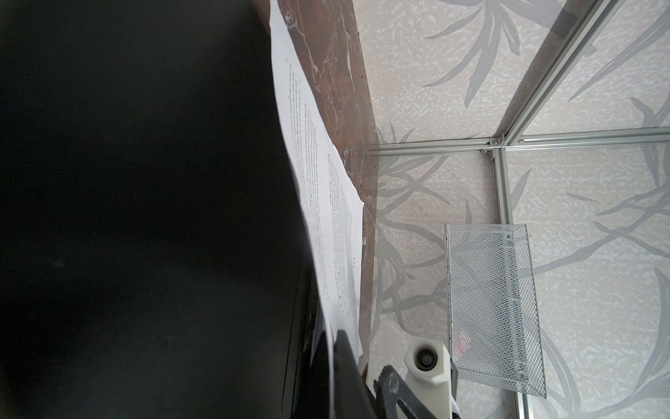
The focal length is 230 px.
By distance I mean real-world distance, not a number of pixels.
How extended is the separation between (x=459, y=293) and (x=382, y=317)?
0.738 ft

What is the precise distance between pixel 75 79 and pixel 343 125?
0.309 meters

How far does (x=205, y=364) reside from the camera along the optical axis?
0.359ft

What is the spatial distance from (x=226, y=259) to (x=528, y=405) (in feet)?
2.545

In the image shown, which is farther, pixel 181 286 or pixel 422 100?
pixel 422 100

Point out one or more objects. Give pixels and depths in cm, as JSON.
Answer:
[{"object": "black folder", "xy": [145, 217], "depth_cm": 8.3}]

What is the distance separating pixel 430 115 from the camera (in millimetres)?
668

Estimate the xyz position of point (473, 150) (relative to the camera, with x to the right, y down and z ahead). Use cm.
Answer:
(44.4, -17.3, 74.8)

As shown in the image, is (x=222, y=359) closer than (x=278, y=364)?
Yes

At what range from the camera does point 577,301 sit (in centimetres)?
59.3

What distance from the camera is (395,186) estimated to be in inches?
31.51

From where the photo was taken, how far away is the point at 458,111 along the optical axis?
646 millimetres

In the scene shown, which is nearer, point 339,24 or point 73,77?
point 73,77

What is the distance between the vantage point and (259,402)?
0.499 ft

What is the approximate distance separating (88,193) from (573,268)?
899 millimetres

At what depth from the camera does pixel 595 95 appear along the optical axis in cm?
55.1

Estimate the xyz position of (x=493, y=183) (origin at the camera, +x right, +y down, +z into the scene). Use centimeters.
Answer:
(49.0, -7.2, 71.7)

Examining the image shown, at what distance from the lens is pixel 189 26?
0.099 meters
